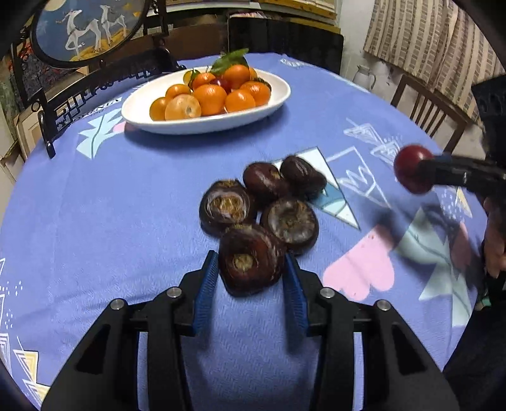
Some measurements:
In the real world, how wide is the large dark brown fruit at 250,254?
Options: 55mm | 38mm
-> 38mm
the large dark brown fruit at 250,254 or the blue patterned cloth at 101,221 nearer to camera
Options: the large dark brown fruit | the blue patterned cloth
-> the large dark brown fruit
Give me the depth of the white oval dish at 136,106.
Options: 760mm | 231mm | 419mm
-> 231mm
